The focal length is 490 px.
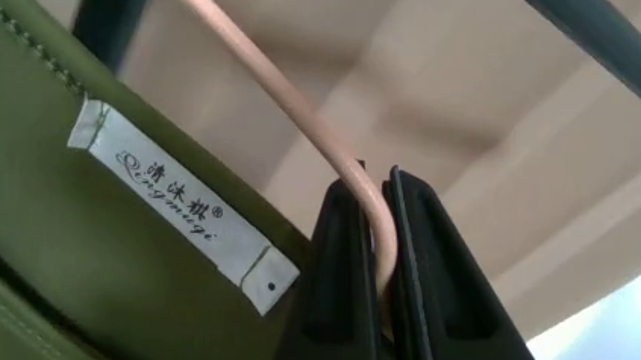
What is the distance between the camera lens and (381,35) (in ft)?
1.454

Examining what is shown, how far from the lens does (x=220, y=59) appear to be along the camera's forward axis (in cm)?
42.1

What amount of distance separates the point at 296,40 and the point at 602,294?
0.718 meters

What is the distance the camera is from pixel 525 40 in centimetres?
48.3

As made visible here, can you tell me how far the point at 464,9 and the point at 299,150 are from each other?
0.213 metres

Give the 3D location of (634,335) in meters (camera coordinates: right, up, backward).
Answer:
(0.511, -0.253, -0.767)

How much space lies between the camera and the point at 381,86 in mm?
493

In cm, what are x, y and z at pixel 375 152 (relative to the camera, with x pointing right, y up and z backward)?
(6.3, 3.2, -57.0)

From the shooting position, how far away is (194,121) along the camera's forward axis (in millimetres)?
462

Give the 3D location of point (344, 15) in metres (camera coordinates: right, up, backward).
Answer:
(0.020, 0.135, -0.415)

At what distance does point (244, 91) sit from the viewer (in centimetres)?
45.2

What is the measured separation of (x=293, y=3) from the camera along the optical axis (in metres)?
0.391

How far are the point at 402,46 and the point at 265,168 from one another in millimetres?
191

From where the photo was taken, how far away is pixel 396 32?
44.4cm

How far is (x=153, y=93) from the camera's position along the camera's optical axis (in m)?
0.429
